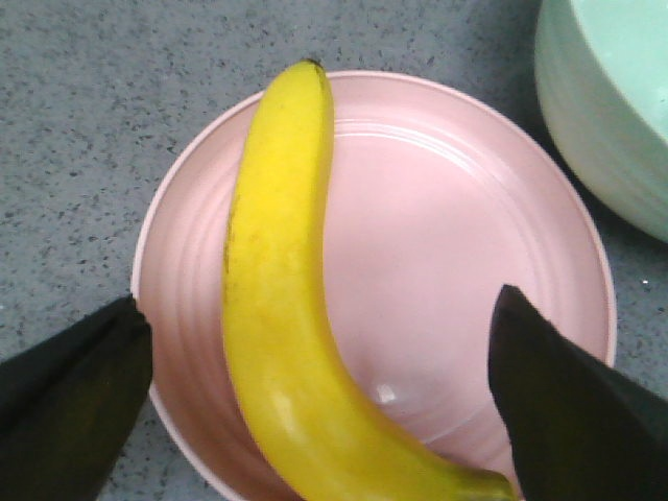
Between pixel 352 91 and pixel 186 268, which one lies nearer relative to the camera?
pixel 186 268

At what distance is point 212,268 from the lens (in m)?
0.218

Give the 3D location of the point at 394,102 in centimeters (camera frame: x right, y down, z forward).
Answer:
(2.7, -5.8, 23.9)

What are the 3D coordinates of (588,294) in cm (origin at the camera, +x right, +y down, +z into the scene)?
(10.7, 2.9, 21.9)

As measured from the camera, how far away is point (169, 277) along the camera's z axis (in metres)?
0.203

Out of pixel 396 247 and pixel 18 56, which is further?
pixel 18 56

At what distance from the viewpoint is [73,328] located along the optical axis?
0.289ft

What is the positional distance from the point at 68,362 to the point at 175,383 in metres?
0.117

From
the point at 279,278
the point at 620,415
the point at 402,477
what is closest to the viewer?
the point at 620,415

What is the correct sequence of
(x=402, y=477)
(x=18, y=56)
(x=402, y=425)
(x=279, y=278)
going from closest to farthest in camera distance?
(x=402, y=477), (x=279, y=278), (x=402, y=425), (x=18, y=56)

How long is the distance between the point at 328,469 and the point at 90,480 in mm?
88

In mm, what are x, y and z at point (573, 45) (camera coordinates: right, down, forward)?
(86, -66, 186)

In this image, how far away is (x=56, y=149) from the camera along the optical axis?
23.8cm

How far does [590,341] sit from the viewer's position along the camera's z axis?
0.213 meters

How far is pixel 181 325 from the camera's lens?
202 mm

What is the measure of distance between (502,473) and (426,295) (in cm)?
7.4

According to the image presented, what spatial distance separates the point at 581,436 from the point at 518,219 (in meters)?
0.168

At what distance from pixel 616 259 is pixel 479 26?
14.5 centimetres

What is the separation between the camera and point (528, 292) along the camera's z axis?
23.0 cm

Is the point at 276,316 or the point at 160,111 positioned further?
the point at 160,111

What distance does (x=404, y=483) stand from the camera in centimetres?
15.5

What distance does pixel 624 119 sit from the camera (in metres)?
0.171

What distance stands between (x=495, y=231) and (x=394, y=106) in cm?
7.5
